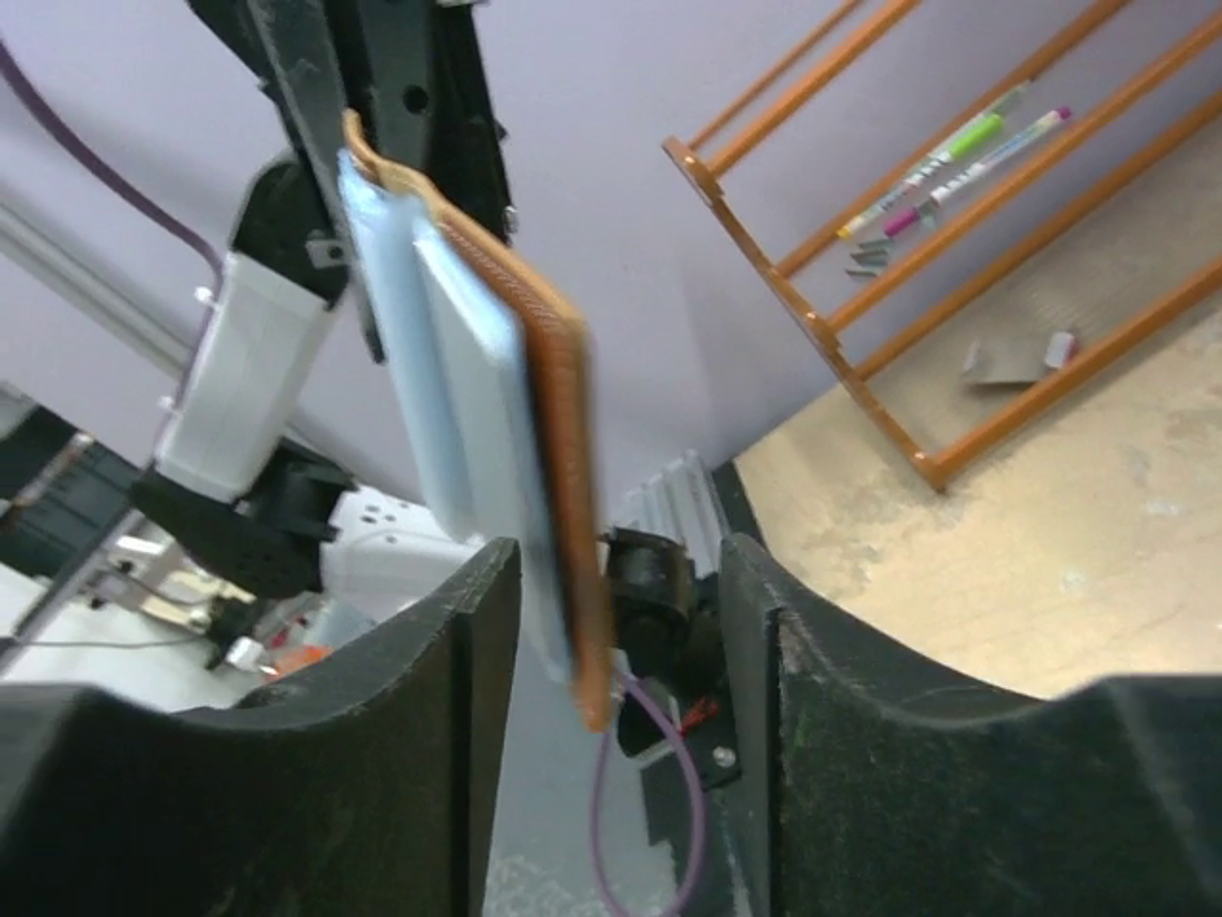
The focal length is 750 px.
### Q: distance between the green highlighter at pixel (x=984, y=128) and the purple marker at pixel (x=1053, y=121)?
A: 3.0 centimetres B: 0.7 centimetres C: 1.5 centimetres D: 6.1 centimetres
D: 6.1 centimetres

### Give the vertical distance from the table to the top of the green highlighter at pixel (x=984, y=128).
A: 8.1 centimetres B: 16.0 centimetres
B: 16.0 centimetres

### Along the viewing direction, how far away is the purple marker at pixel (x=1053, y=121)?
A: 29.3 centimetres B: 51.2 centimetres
B: 51.2 centimetres

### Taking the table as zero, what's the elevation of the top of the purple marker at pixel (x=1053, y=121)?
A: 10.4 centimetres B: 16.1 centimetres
B: 16.1 centimetres

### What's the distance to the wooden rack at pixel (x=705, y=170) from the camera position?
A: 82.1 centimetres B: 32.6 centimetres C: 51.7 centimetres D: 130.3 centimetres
C: 51.7 centimetres

